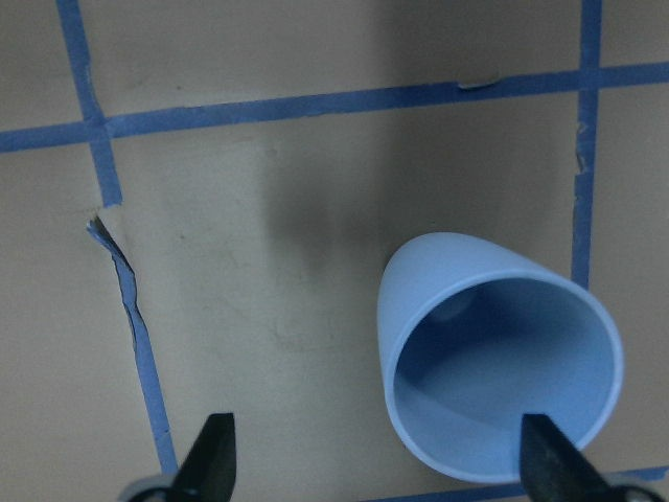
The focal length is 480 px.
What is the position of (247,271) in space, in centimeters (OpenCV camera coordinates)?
(-4.8, 1.0, 25.7)

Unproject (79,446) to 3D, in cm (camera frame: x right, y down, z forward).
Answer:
(-15.0, 11.3, 28.2)

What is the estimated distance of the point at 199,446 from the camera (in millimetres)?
125

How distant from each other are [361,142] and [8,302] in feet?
0.667

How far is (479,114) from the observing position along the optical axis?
23.9 centimetres

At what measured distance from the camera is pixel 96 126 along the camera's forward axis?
234 mm

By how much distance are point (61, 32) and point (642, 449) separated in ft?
1.291

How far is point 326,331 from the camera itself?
26.8 cm

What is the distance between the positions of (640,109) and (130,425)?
322 mm

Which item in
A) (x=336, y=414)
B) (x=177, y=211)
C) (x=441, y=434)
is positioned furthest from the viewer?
(x=336, y=414)

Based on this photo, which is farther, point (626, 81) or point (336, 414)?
point (336, 414)

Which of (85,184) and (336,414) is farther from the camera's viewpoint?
(336,414)

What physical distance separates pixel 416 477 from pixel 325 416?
71mm

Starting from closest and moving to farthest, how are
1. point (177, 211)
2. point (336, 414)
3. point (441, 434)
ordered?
point (441, 434) < point (177, 211) < point (336, 414)

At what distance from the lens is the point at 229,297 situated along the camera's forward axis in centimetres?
26.0

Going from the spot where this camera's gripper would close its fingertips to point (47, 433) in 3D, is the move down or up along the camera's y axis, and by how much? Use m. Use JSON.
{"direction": "down", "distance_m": 0.047}

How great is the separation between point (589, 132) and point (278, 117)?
15.5 cm

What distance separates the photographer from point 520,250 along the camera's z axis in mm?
259

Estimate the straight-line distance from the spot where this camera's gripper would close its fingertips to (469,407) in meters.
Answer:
0.064

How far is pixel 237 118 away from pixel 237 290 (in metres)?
0.089

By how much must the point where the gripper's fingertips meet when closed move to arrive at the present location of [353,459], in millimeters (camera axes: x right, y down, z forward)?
(-2, 67, 131)

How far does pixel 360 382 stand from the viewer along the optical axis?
0.278 metres

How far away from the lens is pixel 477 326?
25.0 cm

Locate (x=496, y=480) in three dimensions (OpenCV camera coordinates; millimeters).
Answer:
(57, 81, 173)

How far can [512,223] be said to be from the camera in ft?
0.836

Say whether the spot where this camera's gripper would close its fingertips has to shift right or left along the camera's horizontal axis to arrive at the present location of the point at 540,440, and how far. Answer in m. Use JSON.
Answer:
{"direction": "right", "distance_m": 0.043}

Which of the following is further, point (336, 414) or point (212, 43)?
point (336, 414)
